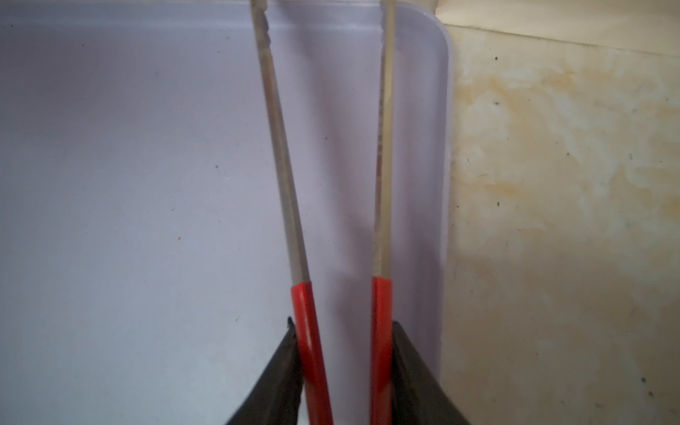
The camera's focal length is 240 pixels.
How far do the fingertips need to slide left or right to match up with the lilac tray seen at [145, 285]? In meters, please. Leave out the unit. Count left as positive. +0.110
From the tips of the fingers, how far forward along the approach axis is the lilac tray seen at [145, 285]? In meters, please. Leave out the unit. 0.039
